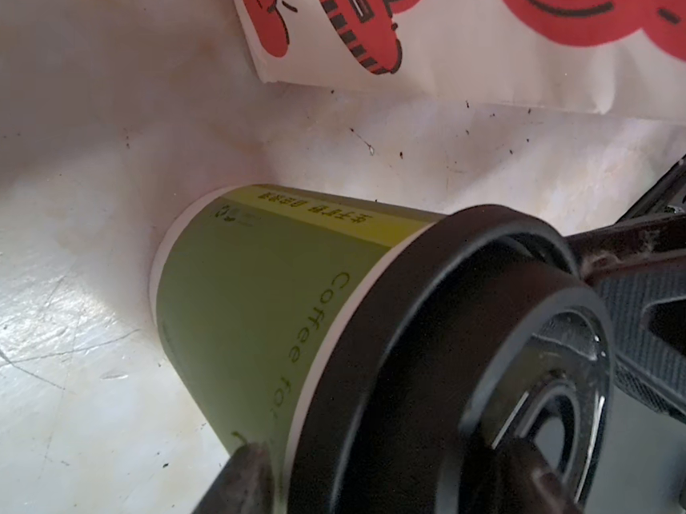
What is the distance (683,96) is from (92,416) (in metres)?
0.179

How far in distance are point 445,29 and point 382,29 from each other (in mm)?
19

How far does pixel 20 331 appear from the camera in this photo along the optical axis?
0.524 feet

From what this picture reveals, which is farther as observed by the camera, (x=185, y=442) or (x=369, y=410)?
(x=185, y=442)

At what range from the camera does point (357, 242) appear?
0.390 feet

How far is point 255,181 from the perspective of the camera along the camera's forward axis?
0.193 m

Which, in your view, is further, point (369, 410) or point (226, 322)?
point (226, 322)

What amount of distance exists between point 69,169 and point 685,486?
84.8 centimetres

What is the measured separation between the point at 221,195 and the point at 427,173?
0.112 m

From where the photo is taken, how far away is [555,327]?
10.5cm

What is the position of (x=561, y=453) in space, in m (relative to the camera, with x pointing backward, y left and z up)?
(-0.116, -0.046, -0.037)

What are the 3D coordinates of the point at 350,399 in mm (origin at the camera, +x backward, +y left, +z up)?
(-93, -2, -21)

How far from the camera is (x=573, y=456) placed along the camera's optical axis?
118 mm

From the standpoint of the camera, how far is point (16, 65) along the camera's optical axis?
138 millimetres

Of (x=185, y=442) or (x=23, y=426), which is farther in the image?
(x=185, y=442)

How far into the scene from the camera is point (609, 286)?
5.10 inches

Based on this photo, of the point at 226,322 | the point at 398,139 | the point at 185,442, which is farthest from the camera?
the point at 398,139

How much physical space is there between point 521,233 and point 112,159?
11.9 centimetres

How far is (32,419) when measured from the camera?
0.555 feet

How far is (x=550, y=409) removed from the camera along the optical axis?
0.357 ft

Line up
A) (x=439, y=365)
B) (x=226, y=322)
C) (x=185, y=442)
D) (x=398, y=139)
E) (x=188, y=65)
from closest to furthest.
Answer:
1. (x=439, y=365)
2. (x=226, y=322)
3. (x=188, y=65)
4. (x=185, y=442)
5. (x=398, y=139)

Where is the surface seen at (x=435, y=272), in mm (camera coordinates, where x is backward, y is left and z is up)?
(-97, -17, -2)

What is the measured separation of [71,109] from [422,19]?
101 millimetres
